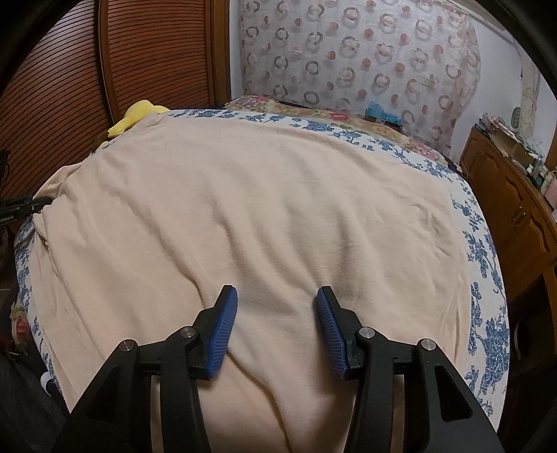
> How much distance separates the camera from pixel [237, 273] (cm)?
13.4 centimetres
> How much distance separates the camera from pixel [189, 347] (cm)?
6.9 centimetres
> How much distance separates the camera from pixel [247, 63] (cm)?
165.9 centimetres
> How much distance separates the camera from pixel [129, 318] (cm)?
10.7 centimetres
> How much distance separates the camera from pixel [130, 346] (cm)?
6.3 centimetres
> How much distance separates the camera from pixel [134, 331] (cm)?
10.2 centimetres
